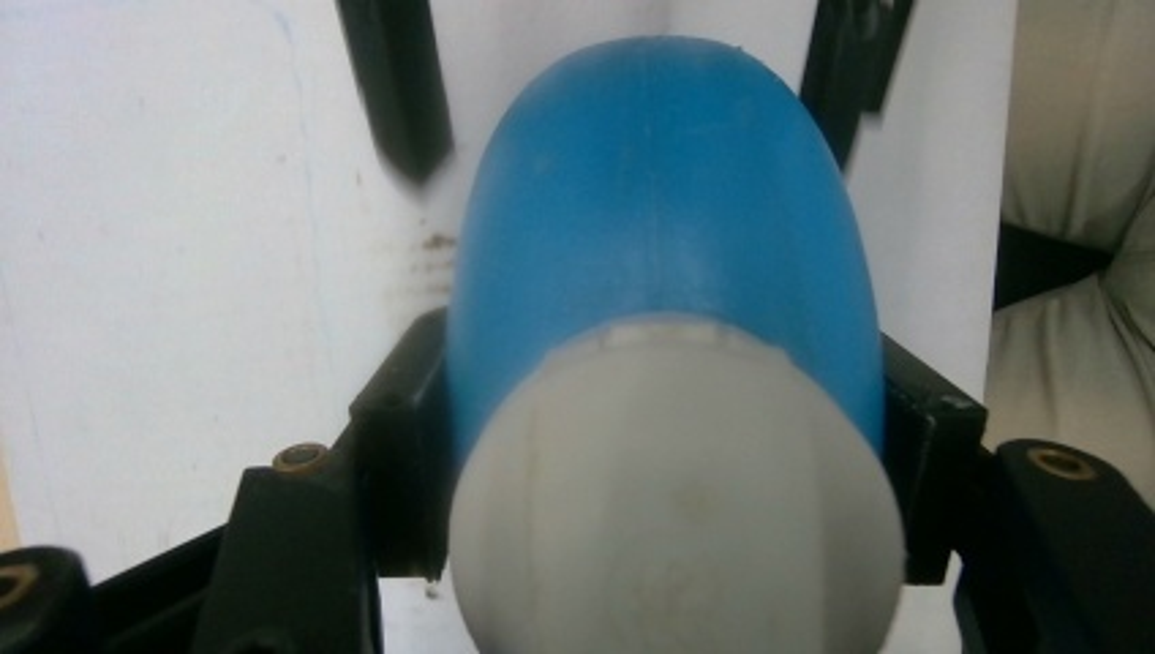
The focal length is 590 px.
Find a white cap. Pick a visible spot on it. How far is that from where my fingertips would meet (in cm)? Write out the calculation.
Where the fingertips would meet: at (631, 361), depth ≈ 11.2 cm
White cap: at (676, 524), depth ≈ 5.5 cm
Forward = object depth − fingertip depth = 5.5 − 11.2 = -5.7 cm
Right of the fingertips ≈ -0.1 cm
Down from the fingertips ≈ 1.2 cm
Distance = √(forward² + right² + down²) = √((-5.7)² + (-0.1)² + 1.2²) = 5.8 cm
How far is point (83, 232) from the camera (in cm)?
29.6
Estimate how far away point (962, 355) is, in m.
0.248
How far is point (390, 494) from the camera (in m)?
0.076
